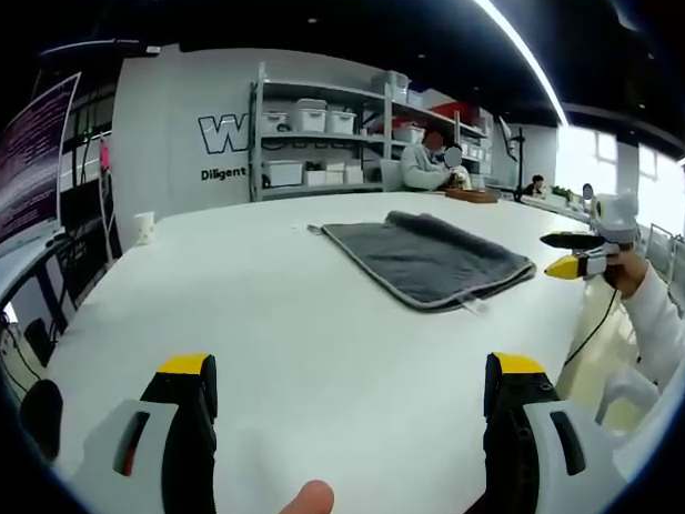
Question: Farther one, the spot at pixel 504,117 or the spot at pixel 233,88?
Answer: That's the spot at pixel 504,117.

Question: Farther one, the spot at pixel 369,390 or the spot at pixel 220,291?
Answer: That's the spot at pixel 220,291.

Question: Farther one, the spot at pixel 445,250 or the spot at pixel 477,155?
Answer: That's the spot at pixel 477,155.

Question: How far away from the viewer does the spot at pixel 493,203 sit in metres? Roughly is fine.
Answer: Close to 1.3 m.

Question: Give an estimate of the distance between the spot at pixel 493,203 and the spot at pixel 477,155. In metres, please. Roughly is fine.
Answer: The distance is about 3.3 m.

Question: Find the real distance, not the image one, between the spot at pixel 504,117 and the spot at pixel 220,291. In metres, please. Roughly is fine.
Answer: Approximately 6.7 m.

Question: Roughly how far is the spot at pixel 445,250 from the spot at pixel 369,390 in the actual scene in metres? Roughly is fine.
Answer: It comes to 0.3 m.

